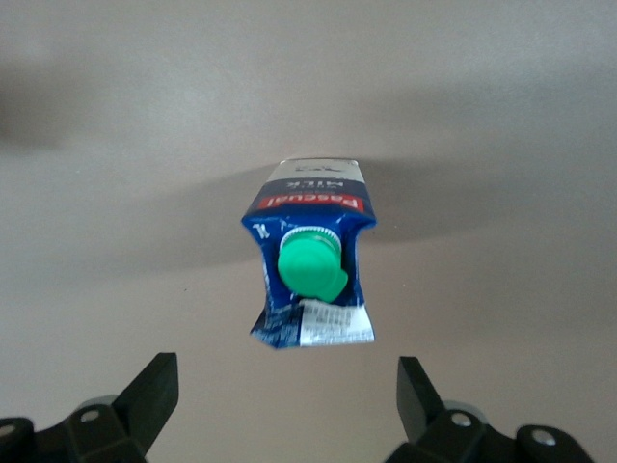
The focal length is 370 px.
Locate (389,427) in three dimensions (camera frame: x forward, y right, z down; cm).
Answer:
(47.1, 9.9, 24.4)

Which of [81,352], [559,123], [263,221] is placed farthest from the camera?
[81,352]

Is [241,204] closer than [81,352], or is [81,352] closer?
[241,204]

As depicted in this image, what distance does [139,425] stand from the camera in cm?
11.9

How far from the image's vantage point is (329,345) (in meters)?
0.432

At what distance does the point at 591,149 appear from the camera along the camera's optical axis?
13.85 inches

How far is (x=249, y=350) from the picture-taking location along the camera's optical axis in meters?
0.436

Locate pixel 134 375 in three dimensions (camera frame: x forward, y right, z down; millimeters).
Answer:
(451, -215, 170)

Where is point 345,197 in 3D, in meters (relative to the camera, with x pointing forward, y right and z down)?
(0.207, 0.019, -0.021)

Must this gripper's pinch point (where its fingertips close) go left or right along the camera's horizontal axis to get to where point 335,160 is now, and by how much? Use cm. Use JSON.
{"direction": "right", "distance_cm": 3.3}

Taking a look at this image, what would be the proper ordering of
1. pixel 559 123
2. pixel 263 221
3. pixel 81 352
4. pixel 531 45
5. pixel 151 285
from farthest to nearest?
pixel 81 352, pixel 151 285, pixel 559 123, pixel 531 45, pixel 263 221

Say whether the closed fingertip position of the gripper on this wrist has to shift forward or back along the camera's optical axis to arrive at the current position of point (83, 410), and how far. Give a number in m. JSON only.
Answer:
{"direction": "back", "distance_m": 0.059}

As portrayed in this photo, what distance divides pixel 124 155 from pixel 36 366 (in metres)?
0.293

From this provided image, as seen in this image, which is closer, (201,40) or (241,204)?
(201,40)

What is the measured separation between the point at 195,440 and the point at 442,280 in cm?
37.5

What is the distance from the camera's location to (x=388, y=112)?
1.131 ft

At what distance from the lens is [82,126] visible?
354 mm

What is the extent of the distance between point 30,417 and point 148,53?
1.547 ft

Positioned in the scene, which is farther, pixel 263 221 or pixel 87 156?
pixel 87 156

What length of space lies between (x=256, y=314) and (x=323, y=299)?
0.823ft

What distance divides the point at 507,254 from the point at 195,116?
1.126 ft

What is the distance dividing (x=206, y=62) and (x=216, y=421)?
0.416 meters

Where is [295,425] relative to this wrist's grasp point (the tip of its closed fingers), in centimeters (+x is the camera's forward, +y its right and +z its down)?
(30.8, -1.0, 17.9)

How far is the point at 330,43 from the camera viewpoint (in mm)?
327

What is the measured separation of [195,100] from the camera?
1.131 feet

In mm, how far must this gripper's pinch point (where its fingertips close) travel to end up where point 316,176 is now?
137

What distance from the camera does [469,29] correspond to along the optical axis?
1.052 ft
